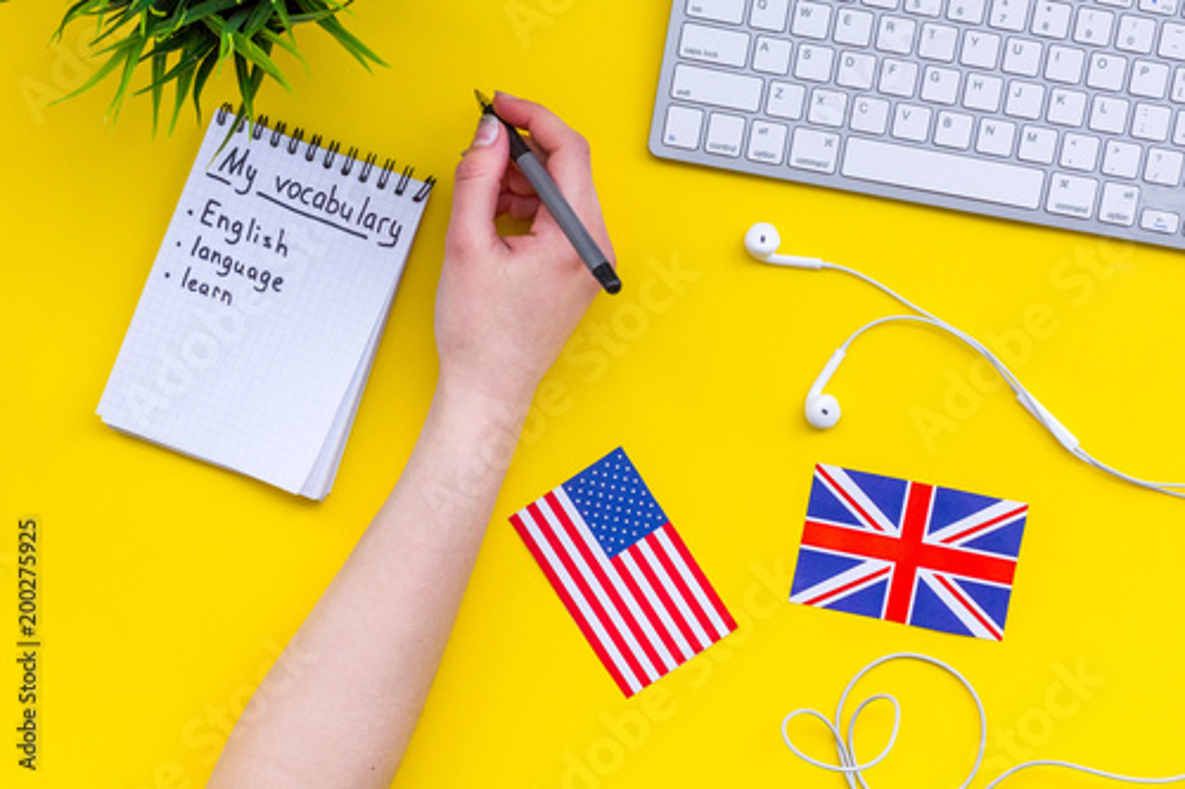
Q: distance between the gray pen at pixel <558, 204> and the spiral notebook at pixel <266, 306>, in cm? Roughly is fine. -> 14
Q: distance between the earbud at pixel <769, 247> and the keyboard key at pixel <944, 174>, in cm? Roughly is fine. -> 8
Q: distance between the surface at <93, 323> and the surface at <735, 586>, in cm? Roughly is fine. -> 32
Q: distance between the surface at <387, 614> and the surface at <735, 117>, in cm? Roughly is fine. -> 27
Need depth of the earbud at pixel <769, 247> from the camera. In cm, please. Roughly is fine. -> 71
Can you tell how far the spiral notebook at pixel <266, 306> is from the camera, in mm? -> 716
